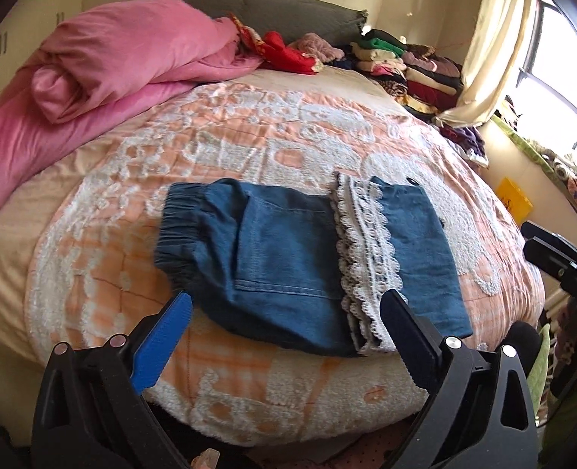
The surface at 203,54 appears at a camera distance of 46.6 cm.
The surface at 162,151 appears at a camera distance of 30.4 cm.
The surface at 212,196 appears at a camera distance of 19.4 cm.
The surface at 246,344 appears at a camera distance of 17.9 cm.
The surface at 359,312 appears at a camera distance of 18.4 cm.
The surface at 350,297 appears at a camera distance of 19.7 cm.
